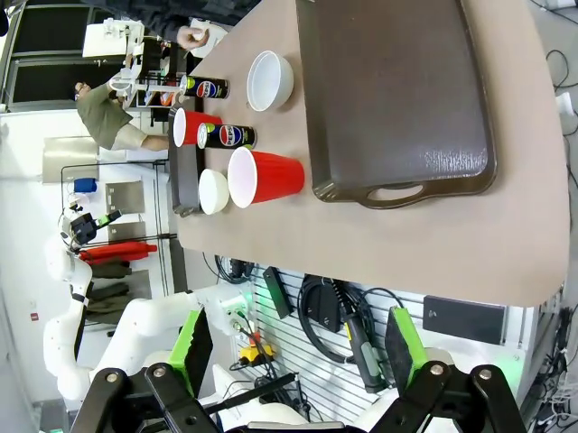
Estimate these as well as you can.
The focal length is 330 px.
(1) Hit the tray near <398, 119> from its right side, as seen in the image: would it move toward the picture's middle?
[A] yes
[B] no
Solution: [A]
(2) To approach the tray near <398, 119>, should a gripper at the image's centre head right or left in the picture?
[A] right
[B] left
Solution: [A]
